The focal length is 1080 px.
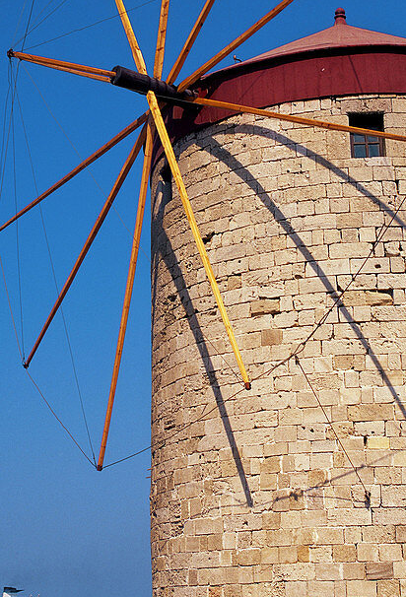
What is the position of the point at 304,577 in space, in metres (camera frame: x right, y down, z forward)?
(0.99, 2.74, 10.89)

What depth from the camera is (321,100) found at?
472 inches

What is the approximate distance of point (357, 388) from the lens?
36.4 feet

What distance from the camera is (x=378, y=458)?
10913 mm

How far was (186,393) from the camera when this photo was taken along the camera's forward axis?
40.9 ft

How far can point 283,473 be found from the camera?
1117 cm

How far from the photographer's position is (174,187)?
44.3ft

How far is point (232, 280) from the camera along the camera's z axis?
12053mm

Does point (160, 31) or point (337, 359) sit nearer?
point (337, 359)

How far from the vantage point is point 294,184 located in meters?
11.8

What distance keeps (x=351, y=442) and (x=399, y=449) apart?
479mm

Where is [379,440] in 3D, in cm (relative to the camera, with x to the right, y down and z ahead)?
(177, 142, 1095)

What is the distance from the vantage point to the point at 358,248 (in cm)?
1147

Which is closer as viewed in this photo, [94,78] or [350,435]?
[350,435]

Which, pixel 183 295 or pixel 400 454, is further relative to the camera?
pixel 183 295

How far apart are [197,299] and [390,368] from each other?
8.42ft

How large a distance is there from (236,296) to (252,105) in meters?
2.28

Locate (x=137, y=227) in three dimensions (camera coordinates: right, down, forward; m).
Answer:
(-0.78, -0.86, 12.90)

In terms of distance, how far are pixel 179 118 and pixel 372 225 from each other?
3139 millimetres

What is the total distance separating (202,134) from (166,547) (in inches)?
191

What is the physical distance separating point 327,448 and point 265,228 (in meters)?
2.50
